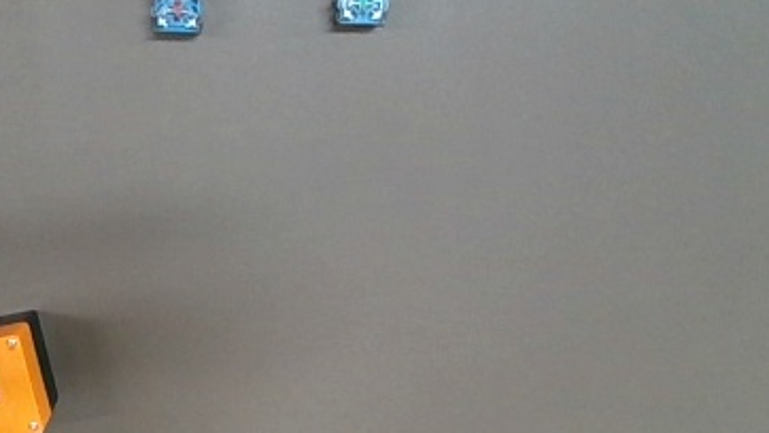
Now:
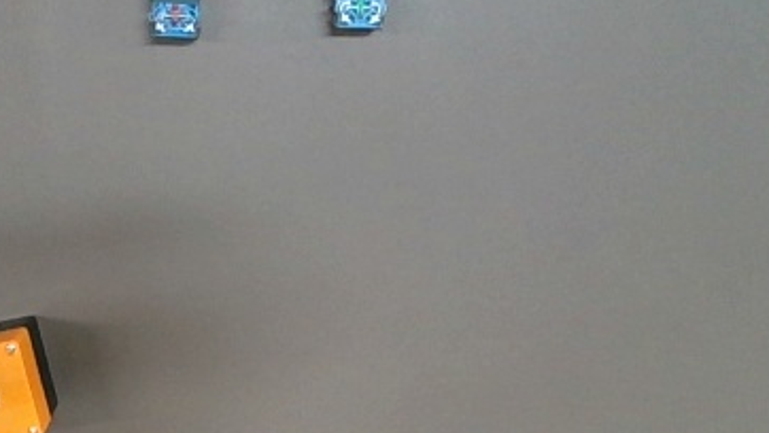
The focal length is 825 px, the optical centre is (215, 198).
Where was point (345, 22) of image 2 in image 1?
[347, 18]
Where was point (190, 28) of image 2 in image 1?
[192, 23]
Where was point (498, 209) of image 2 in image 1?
[500, 206]
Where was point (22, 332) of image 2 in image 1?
[23, 326]
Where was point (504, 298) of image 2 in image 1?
[505, 295]
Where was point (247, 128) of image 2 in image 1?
[249, 124]
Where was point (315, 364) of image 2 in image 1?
[316, 360]
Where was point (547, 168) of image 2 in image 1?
[549, 165]
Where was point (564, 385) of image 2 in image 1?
[564, 382]
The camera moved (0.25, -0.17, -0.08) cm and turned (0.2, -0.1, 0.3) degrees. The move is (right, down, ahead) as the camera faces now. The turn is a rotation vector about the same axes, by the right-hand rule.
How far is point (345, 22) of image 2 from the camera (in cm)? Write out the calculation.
In image 1: (347, 18)
Lens distortion: small
With the camera's turn undone = (347, 18) rotated by (-0.2, 0.1, -0.3) degrees = (347, 20)
Shift in x = 347 - 345 = 2 px, too small to triangulate
Depth by eye ≈ 58.2 cm
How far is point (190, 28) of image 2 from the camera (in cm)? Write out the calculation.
In image 1: (192, 23)
Lens distortion: small
With the camera's turn undone = (192, 23) rotated by (-0.2, 0.1, -0.3) degrees = (193, 26)
Shift in x = 193 - 190 = 3 px, too small to triangulate
Depth by eye ≈ 58.0 cm
